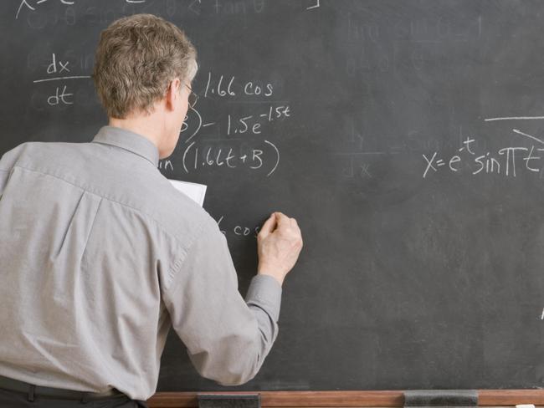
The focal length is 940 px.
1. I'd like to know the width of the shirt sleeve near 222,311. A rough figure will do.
~17 cm.
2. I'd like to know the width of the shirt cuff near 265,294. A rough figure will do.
~8 cm.
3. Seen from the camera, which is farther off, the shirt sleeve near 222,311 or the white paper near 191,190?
The white paper.
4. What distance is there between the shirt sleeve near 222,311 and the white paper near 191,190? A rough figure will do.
~42 cm.
